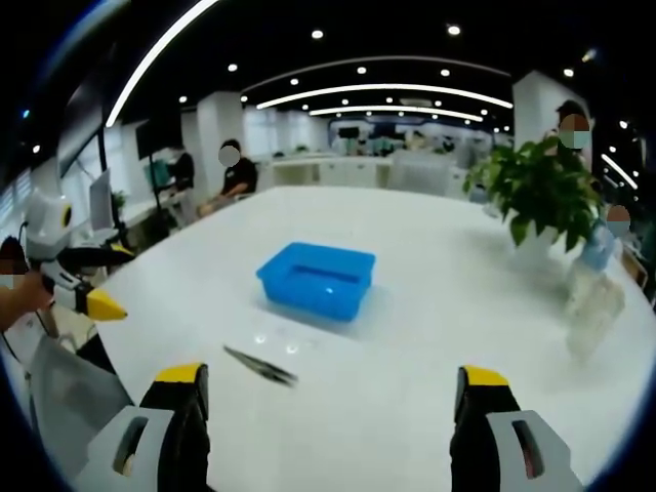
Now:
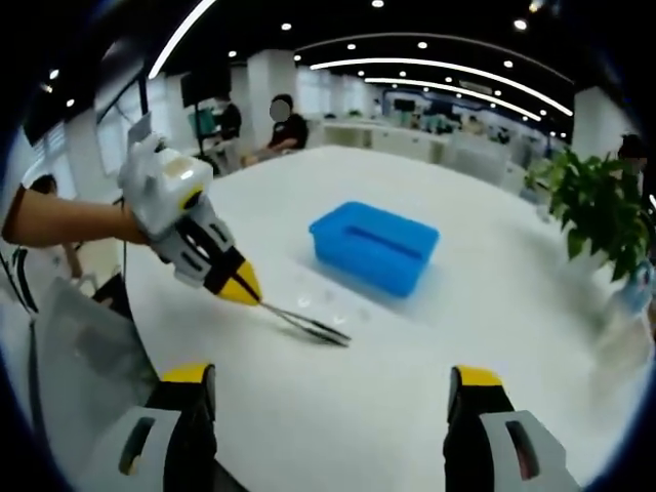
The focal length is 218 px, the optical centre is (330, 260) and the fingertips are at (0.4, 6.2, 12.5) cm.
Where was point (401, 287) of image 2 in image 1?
[345, 312]
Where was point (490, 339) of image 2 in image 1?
[444, 342]
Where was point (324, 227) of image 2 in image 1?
[270, 270]
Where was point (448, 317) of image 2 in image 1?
[396, 330]
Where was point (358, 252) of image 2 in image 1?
[302, 288]
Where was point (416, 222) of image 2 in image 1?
[353, 251]
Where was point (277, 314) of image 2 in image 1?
[235, 357]
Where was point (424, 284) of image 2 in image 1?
[370, 305]
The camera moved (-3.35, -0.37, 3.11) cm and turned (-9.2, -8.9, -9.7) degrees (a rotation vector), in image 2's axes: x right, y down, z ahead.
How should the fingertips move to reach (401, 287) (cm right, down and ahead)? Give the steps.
Match in image 1: (345, 312)
Lens distortion: too large to triangulate
Depth by eye ≈ 26.6 cm
Right of the camera ≈ 9.0 cm
Down from the camera ≈ 3.4 cm
From the fingertips = (right, down, depth) − fingertips = (9.0, 3.4, 26.6) − (0.4, 6.2, 12.5) = (8.6, -2.8, 14.1) cm
Between the fingers? no
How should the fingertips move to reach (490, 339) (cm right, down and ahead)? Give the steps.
Match in image 1: (444, 342)
Lens distortion: too large to triangulate
Depth by eye ≈ 21.5 cm
Right of the camera ≈ 20.9 cm
Down from the camera ≈ 10.3 cm
From the fingertips = (right, down, depth) − fingertips = (20.9, 10.3, 21.5) − (0.4, 6.2, 12.5) = (20.5, 4.1, 9.0) cm
Between the fingers? no
